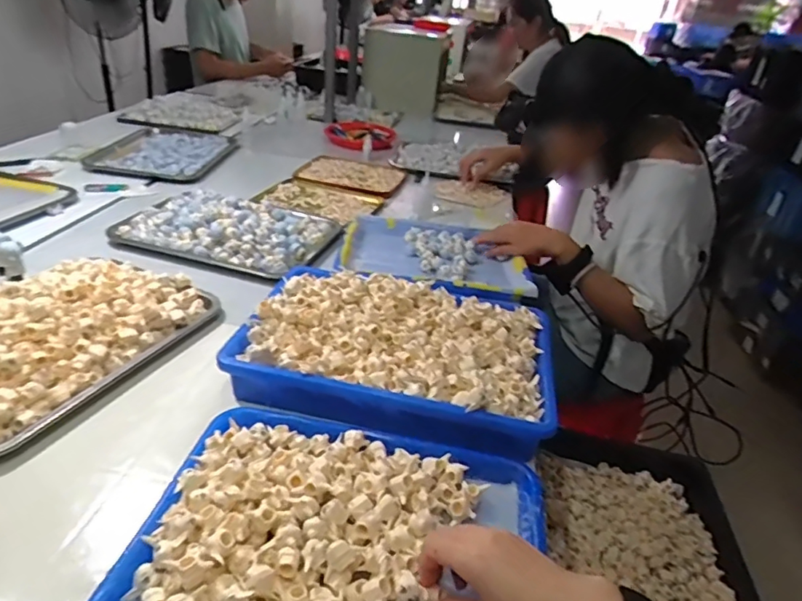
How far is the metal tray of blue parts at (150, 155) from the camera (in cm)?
131.2
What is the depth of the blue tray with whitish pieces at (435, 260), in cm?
94.9
